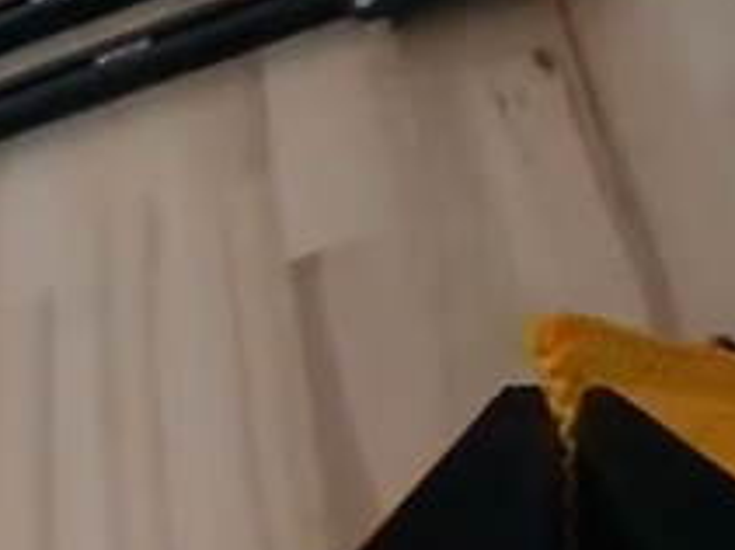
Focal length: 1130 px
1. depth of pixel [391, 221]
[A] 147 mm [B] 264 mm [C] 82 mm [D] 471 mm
[D]
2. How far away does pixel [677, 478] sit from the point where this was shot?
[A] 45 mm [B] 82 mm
[B]
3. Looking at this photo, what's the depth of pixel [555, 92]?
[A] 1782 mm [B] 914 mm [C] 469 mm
[C]
